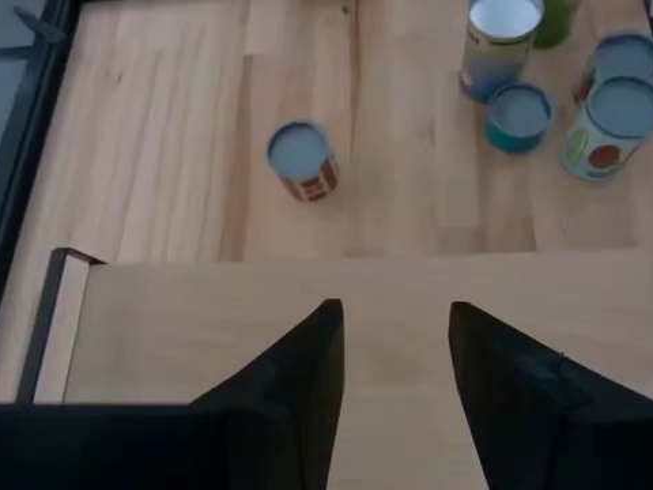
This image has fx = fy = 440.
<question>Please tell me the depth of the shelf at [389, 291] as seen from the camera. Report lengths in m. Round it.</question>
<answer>0.28 m</answer>
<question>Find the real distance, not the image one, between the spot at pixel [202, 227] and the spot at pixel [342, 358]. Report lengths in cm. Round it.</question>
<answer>42 cm</answer>
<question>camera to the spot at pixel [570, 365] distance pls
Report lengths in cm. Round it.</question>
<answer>7 cm</answer>
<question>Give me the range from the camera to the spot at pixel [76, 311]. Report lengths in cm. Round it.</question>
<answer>32 cm</answer>
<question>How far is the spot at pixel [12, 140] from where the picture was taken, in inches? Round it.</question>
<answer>22 in</answer>
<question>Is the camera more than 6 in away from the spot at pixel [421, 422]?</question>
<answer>yes</answer>
